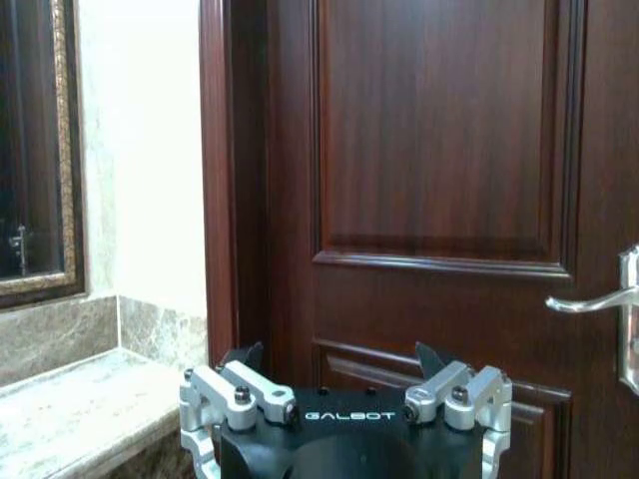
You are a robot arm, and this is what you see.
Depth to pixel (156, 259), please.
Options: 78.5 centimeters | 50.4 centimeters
78.5 centimeters
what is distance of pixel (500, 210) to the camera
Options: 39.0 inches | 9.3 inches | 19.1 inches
19.1 inches
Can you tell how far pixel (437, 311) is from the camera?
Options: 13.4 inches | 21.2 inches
21.2 inches
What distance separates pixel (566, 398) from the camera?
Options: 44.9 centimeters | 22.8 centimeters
44.9 centimeters
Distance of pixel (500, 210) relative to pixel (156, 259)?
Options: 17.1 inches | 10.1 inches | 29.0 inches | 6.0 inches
29.0 inches
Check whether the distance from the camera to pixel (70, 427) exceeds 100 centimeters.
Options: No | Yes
No
